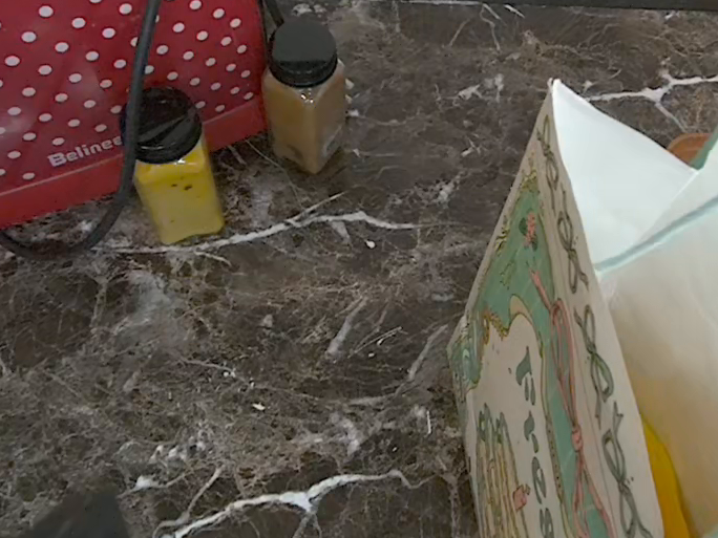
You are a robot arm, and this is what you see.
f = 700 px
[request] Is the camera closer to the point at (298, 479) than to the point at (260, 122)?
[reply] Yes.
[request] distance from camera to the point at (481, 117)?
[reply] 0.543 metres.
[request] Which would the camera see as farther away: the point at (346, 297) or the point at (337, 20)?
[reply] The point at (337, 20).
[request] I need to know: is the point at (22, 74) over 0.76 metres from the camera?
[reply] No.
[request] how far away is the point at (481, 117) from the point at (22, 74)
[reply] 0.313 metres.
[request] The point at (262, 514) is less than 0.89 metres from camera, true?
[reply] Yes.
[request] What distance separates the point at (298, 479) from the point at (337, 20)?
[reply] 0.335 metres.
